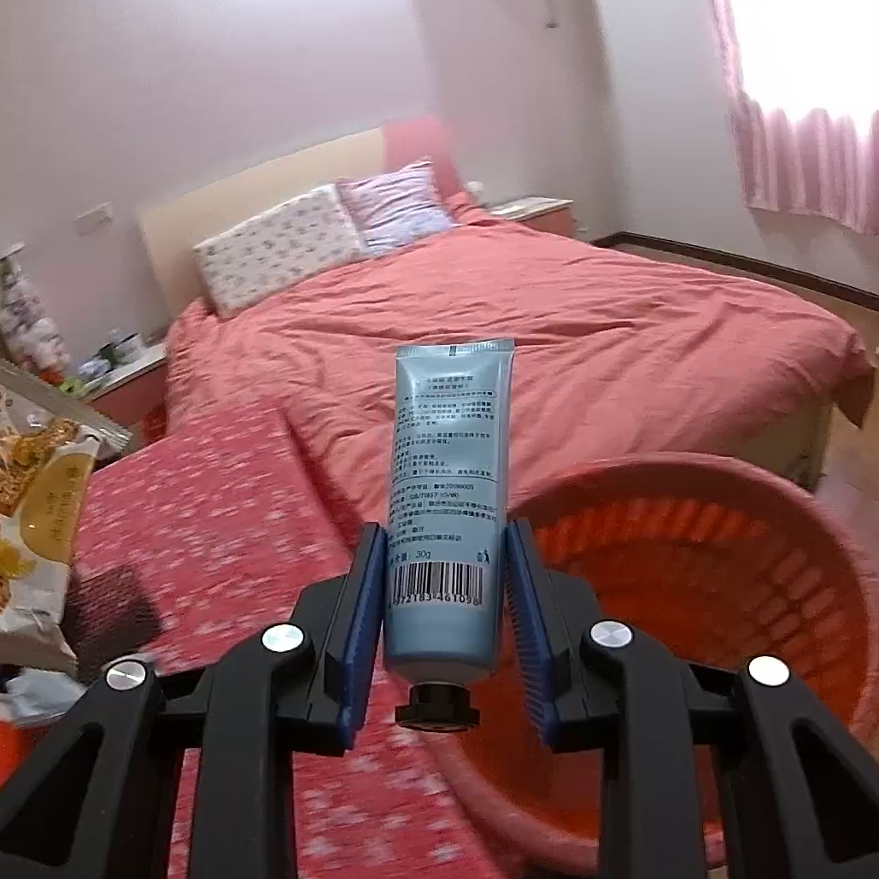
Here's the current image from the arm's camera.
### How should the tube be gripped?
Hold it gently by the sides, keeping the cap closed so the contents aren't squeezed out.

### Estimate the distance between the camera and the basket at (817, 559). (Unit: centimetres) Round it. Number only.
25

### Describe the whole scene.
A gripper with blue pads holds a small tube in the foreground, with a red plastic basket and a snack packet nearby. Behind it is a bed with pinkish-red bedding and two patterned pillows. Pink curtains hang at a bright window on the right.

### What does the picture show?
A black gripper holds a light blue tube with a black cap in a bedroom, above a red basket and a red patterned cloth.

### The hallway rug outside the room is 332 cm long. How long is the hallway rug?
The hallway rug is 332 cm long.

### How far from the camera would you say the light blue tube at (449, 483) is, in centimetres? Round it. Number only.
12

